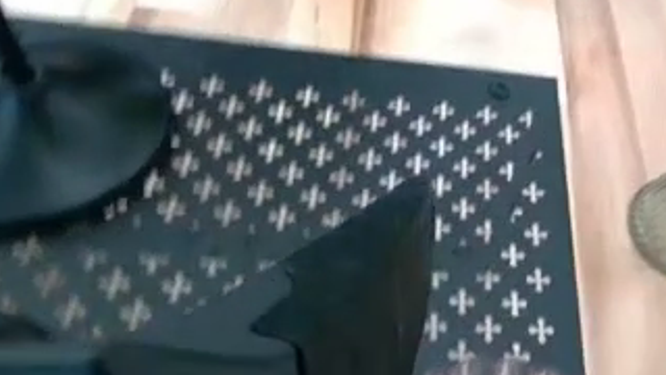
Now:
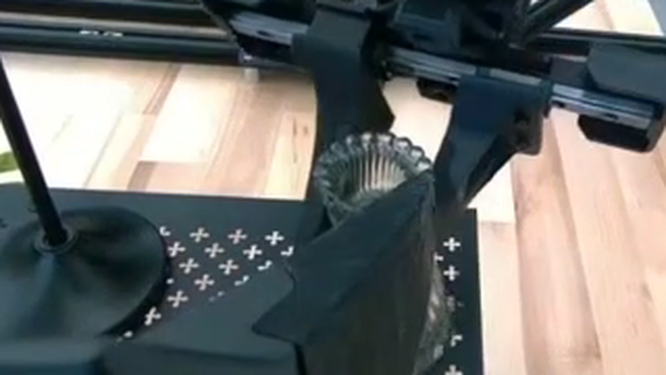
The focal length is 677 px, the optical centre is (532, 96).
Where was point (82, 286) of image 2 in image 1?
[59, 141]
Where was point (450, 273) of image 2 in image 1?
[532, 158]
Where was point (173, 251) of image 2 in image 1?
[179, 107]
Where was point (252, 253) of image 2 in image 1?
[280, 115]
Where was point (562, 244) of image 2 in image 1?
[620, 133]
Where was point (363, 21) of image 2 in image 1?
moved
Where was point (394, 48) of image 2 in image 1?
moved
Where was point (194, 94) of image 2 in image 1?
out of view
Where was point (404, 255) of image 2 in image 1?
on the gripper
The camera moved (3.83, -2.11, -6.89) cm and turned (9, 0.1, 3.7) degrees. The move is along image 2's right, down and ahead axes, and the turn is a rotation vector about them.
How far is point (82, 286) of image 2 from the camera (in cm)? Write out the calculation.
In image 1: (59, 141)
Lens distortion: small
Corrected for the turn = (59, 141) rotated by (-9, -0.1, -3.7) degrees = (52, 282)
Parallax in x = 52 − 82 = -30 px
Pixels from centre = 52 − 532 = -480 px
Depth = (focal length × move right − pixels from centre × move ahead) ÷ parallax = (677 × 3.83 − (-480) × (-6.89)) ÷ (-30) = (2592.91 − 3307.2) ÷ (-30) = -714.29 ÷ (-30) = 23.8 cm
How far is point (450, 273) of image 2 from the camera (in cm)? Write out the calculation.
In image 1: (532, 158)
Lens distortion: small
Corrected for the turn = (532, 158) rotated by (-9, -0.1, -3.7) degrees = (538, 268)
Parallax in x = 538 − 450 = 88 px
Pixels from centre = 538 − 532 = 6 px
Depth = (focal length × move right − pixels from centre × move ahead) ÷ parallax = (677 × 3.83 − 6 × (-6.89)) ÷ 88 = (2592.91 − (-41.34)) ÷ 88 = 2634.25 ÷ 88 = 29.9 cm
